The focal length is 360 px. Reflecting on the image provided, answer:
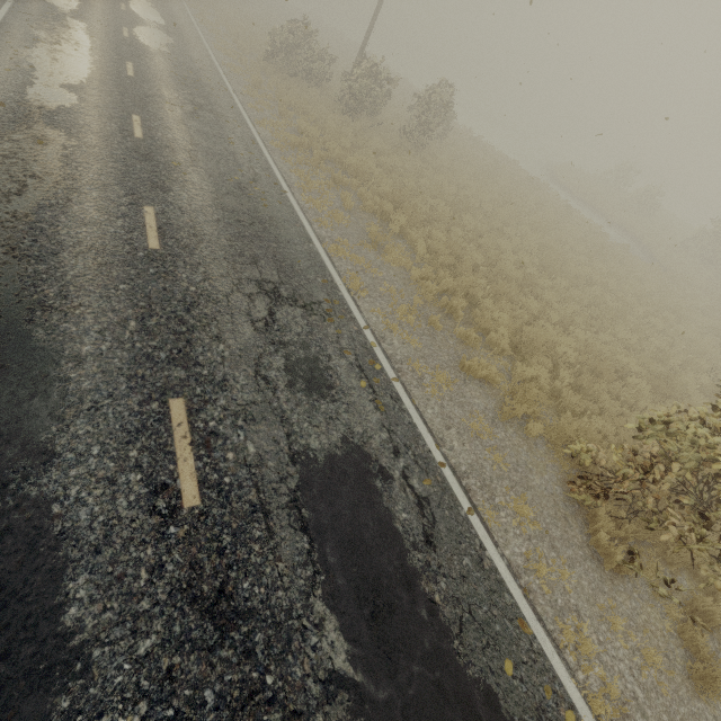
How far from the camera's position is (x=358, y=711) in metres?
3.39

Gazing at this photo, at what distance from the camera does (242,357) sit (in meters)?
5.73

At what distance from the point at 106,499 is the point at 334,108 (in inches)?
815

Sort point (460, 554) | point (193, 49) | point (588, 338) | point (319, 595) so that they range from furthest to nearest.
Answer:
point (193, 49) → point (588, 338) → point (460, 554) → point (319, 595)

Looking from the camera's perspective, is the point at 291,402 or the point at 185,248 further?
the point at 185,248

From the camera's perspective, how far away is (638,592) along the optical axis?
5613 millimetres

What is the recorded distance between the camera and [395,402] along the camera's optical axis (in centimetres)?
633

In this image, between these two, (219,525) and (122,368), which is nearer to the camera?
(219,525)

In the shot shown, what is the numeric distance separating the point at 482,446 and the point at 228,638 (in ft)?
15.8

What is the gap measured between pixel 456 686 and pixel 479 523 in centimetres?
197

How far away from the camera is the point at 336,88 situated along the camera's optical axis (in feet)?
67.5

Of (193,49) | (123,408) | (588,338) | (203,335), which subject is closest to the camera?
(123,408)

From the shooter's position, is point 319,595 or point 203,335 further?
point 203,335

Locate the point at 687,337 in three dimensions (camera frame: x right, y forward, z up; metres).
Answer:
(12.38, 13.63, 0.87)

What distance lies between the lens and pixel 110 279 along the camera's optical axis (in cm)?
588

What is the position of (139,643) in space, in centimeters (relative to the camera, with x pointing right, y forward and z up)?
(-196, 319, -251)

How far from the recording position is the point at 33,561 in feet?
10.9

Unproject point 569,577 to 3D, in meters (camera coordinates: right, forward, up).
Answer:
(3.12, 5.38, -3.24)

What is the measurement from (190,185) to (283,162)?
4490mm

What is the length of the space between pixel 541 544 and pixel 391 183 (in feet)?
42.8

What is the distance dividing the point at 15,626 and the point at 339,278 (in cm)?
719

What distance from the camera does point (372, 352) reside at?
7.02 meters

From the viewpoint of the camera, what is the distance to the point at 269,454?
4.79m
